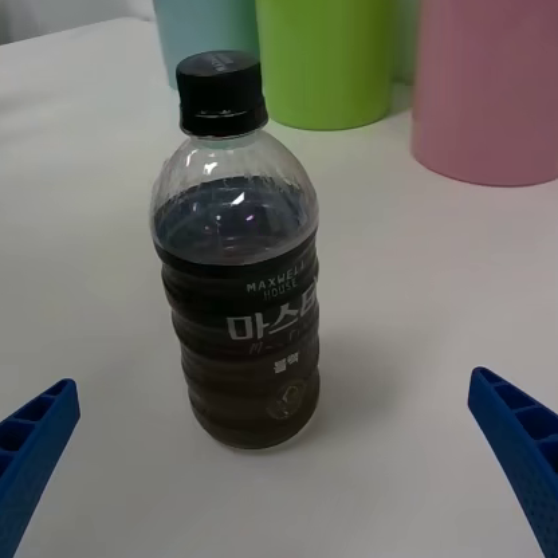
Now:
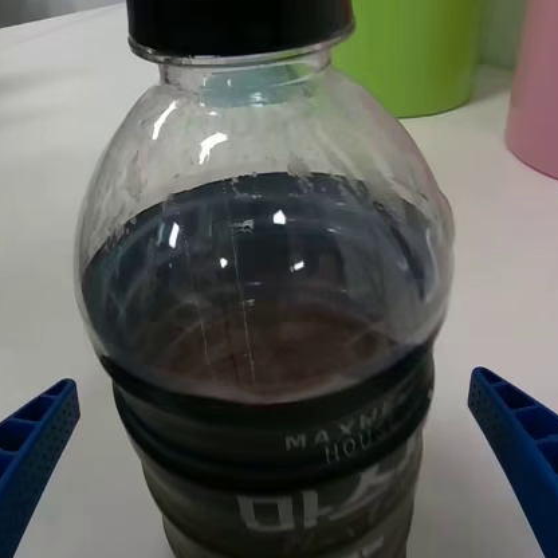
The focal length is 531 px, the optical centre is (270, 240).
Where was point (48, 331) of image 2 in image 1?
[79, 293]
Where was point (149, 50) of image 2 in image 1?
[189, 132]
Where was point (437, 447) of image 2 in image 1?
[344, 343]
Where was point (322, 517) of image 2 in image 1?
[265, 330]
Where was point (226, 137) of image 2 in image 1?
[219, 163]
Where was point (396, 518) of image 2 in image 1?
[304, 346]
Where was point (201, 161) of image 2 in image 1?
[210, 172]
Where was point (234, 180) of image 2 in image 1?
[224, 179]
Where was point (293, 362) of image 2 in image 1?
[248, 249]
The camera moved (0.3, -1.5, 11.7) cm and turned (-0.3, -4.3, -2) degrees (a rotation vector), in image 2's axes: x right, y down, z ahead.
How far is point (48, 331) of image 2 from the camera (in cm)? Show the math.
In image 1: (79, 293)
Lens distortion: small
Corrected for the turn = (79, 293) rotated by (0.3, 4.3, 2) degrees = (121, 283)
Shift in x = 121 − 48 = 73 px
Pixels from centre = 121 − 270 = -149 px
Depth = (focal length × move right − pixels from centre × move ahead) / shift = (531 × 0.3 − (-149) × 11.7) / 73 = (159.3 − (-1743.3)) / 73 = 1902.6 / 73 = 26.1 cm
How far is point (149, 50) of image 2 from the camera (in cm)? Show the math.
In image 1: (189, 132)
Lens distortion: small
Corrected for the turn = (189, 132) rotated by (0.3, 4.3, 2) degrees = (233, 128)
Shift in x = 233 − 149 = 84 px
Pixels from centre = 233 − 270 = -37 px
Depth = (focal length × move right − pixels from centre × move ahead) / shift = (531 × 0.3 − (-37) × 11.7) / 84 = (159.3 − (-432.9)) / 84 = 592.2 / 84 = 7.1 cm
